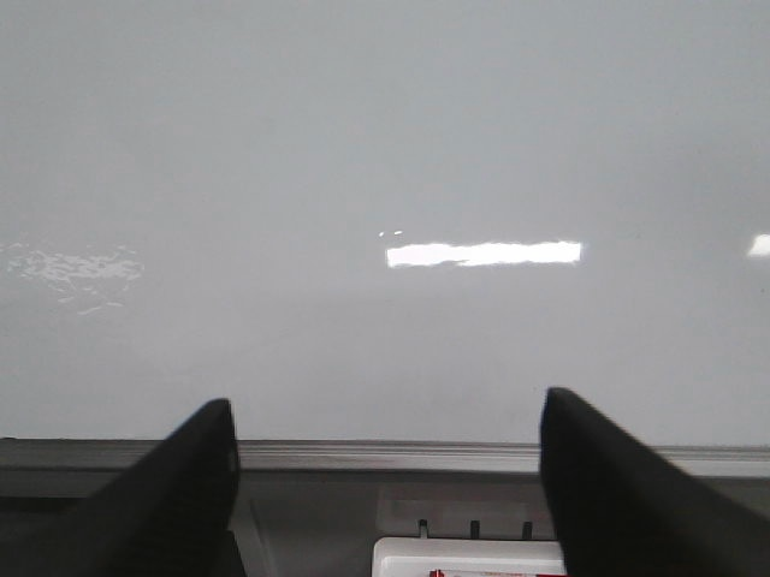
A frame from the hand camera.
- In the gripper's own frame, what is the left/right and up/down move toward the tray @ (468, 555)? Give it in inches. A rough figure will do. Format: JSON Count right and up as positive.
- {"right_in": 2, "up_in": -11}
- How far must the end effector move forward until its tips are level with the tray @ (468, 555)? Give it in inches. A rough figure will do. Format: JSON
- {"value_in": 10}
